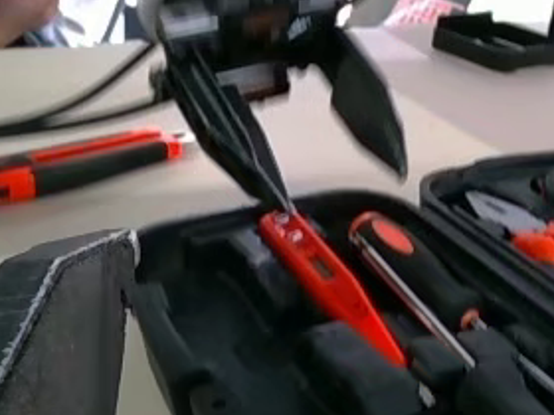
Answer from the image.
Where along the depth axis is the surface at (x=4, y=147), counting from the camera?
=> Estimated at 48.8 centimetres.
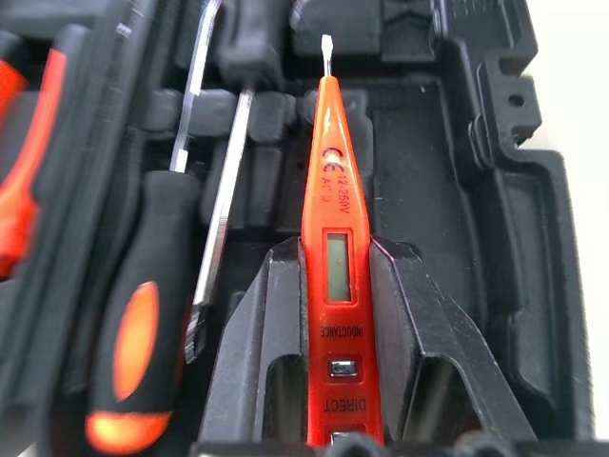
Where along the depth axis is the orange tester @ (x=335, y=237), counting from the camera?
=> Estimated at 9.1 centimetres.
